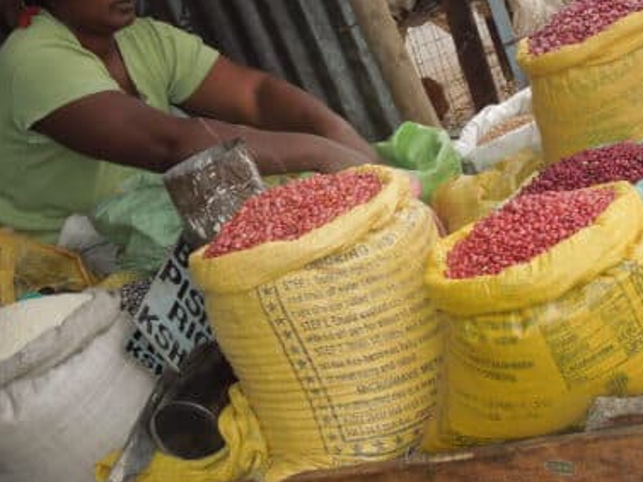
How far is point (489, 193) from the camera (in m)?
3.00
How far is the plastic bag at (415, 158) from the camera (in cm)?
334.2
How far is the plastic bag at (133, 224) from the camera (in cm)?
295.9
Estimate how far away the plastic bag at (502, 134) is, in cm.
345.7
